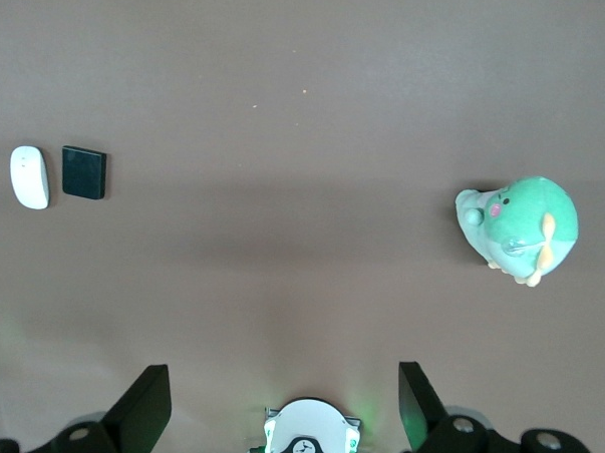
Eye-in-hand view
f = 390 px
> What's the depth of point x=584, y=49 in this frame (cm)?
52.5
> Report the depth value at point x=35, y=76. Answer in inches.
26.1
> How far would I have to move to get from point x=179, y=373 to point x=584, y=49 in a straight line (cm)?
87.4
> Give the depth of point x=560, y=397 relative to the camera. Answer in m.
0.666
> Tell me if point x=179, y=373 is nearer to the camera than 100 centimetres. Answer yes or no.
yes
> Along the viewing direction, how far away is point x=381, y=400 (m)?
0.724
